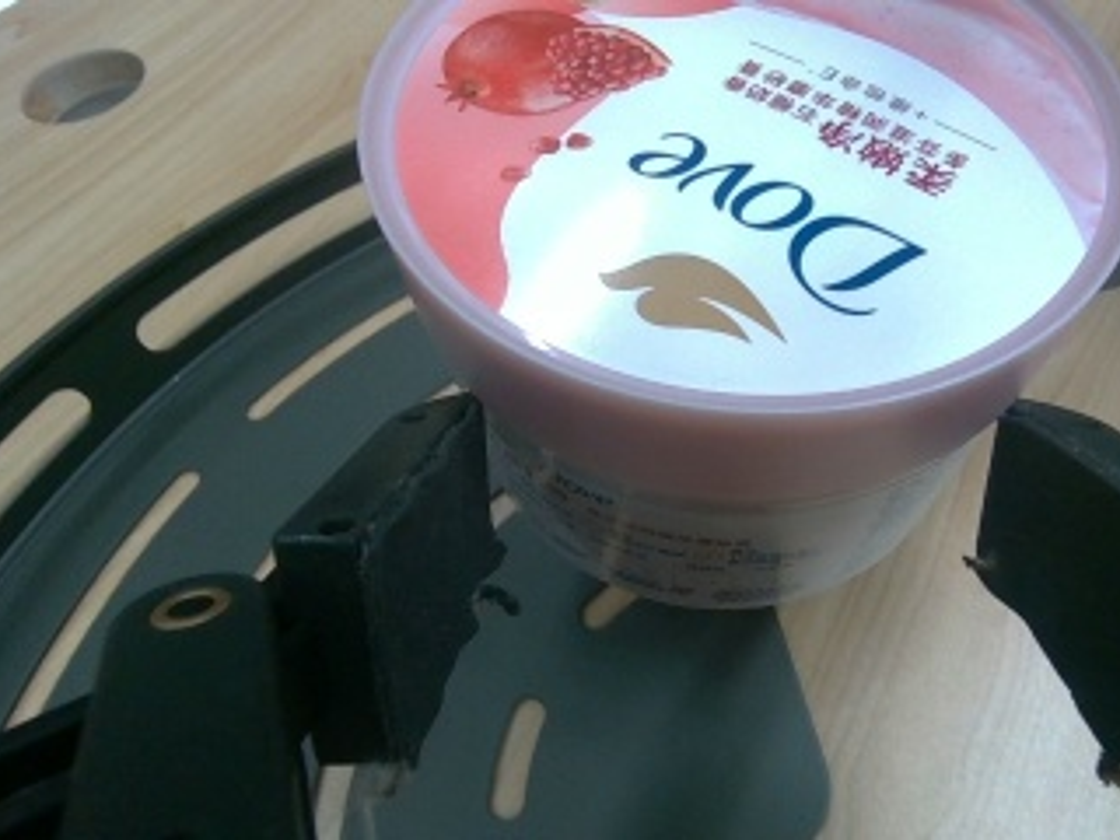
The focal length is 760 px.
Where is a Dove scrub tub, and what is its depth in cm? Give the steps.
Pixel: (754, 218)
Edge pixels: (418, 302), (1083, 302)
Span in pixels = 1083 - 418 = 665 px
Real span ≈ 6.4 cm
Distance from the camera = focal length * real span / span in pixels = 760 * 6.4 / 665 = 7.3 cm
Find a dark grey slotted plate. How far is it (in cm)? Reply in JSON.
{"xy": [677, 757], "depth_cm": 17.0}
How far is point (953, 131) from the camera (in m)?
0.081
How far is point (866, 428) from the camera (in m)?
0.068
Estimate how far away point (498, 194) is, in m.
0.077
